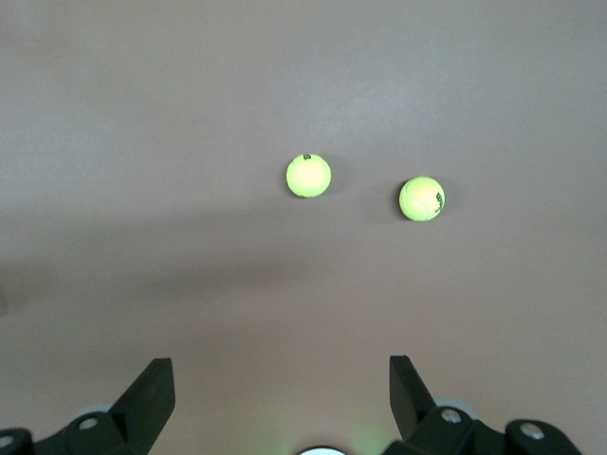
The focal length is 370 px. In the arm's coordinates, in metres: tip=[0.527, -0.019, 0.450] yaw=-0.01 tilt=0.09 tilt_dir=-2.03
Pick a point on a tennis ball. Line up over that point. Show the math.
Tennis ball: at (422, 194)
Spot straight below the gripper: (307, 211)
Error right in the image ≈ 0.173 m
Error up in the image ≈ 0.032 m
Image right, in the arm's axes = (cos(yaw), sin(yaw)) = (cos(-0.01), sin(-0.01)) = (1.000, -0.010)
Image up, in the arm's axes = (-sin(yaw), cos(yaw)) = (0.010, 1.000)
Move = error right · image right + error up · image up = 0.173 · (1.000, -0.010) + 0.032 · (0.010, 1.000) = (0.173, 0.030) m
Target = tip + move = (0.527, -0.019) + (0.173, 0.030) = (0.700, 0.011) m
Distance to move = √(0.173² + 0.030²) = 0.176 m
Lined up already (within 0.02 m)? 0.176 ≥ 0.02, so no
